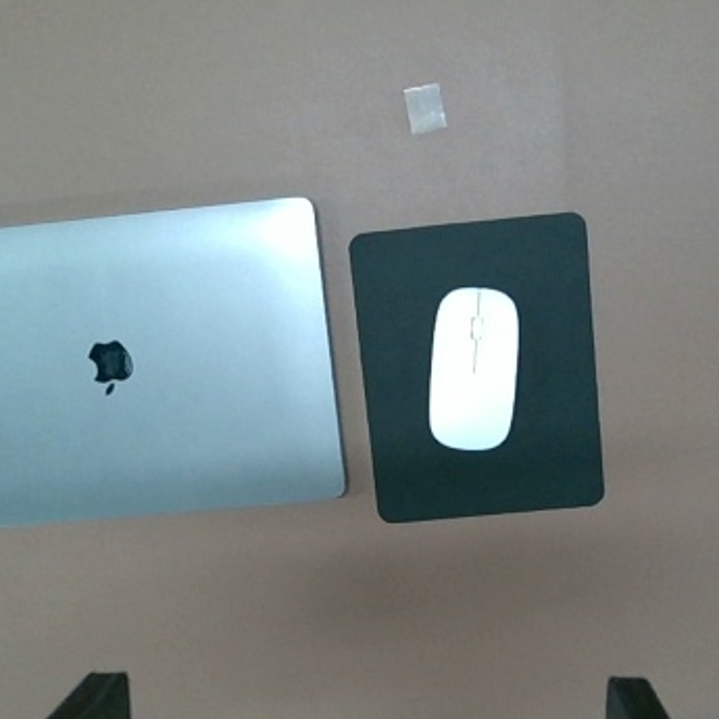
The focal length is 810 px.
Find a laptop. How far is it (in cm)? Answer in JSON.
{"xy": [119, 365], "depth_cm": 56.2}
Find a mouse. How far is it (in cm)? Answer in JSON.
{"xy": [478, 328], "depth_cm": 55.0}
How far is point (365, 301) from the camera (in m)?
0.562
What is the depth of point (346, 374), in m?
0.570
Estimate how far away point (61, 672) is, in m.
0.611
